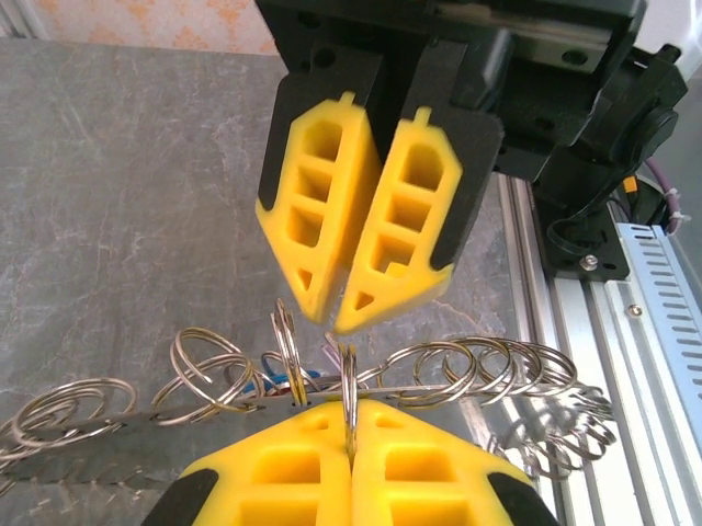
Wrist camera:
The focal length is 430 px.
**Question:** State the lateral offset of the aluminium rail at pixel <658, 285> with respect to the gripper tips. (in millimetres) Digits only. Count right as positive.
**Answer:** 261

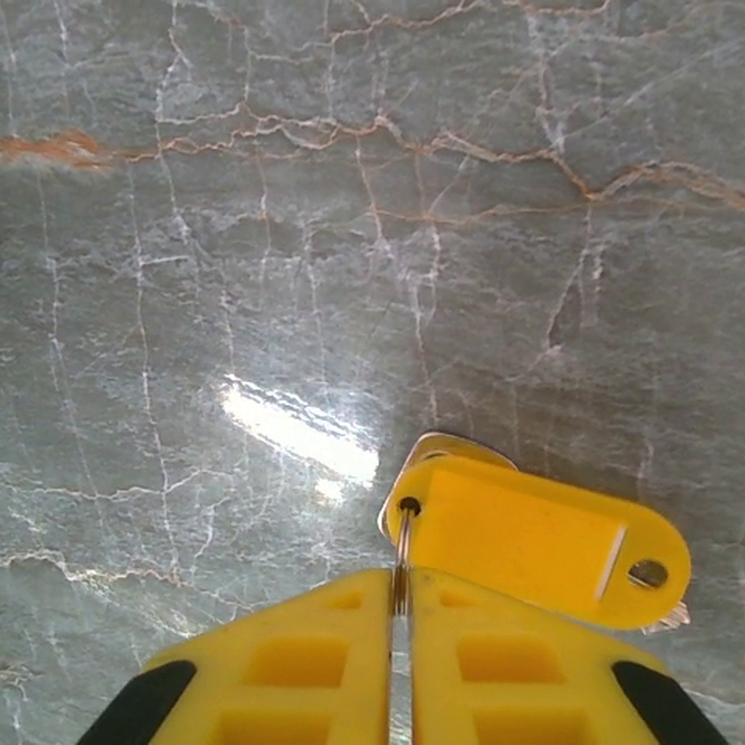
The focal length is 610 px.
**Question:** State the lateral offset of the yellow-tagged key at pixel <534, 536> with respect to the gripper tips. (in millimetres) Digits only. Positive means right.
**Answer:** 20

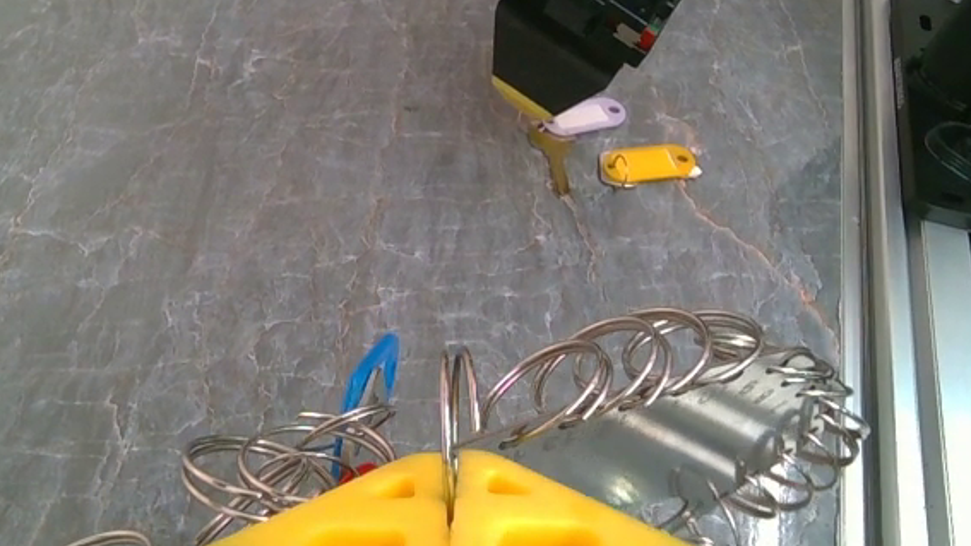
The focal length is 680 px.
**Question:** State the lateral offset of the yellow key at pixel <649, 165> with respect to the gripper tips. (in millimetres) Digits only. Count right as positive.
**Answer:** 103

